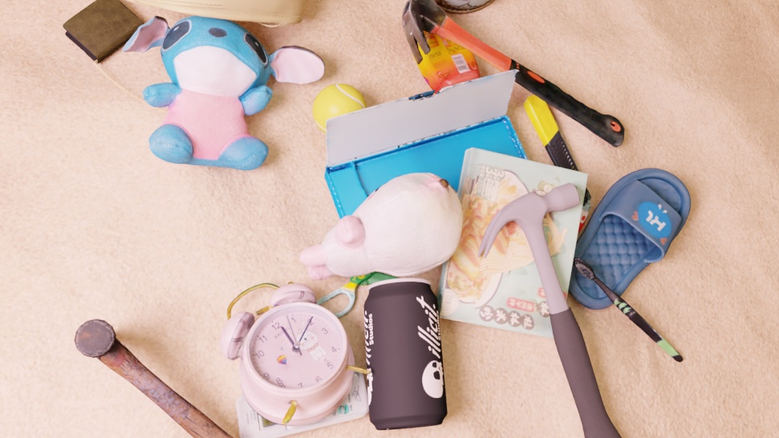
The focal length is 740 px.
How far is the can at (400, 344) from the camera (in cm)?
77.5
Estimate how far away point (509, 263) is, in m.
0.820
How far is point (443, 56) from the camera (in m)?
0.933
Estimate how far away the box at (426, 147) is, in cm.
85.9
